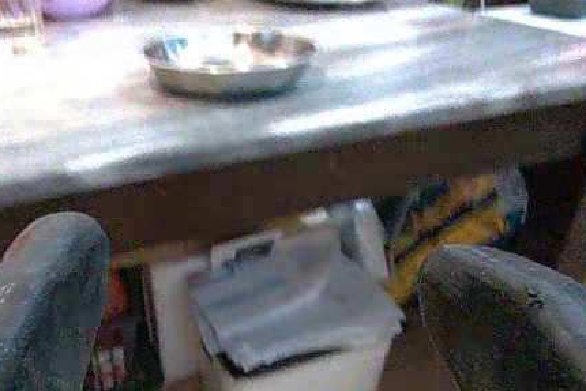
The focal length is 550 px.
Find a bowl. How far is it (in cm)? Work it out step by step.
Pixel: (260, 75)
Edges: (149, 64), (310, 64)
Apparent span = 310 − 149 = 161 px
Real span ≈ 13.1 cm
Depth = focal length × real span ÷ apparent span = 550 × 13.1 ÷ 161 = 44.8 cm
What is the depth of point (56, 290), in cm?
7.5
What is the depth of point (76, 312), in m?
0.085
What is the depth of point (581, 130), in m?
0.547
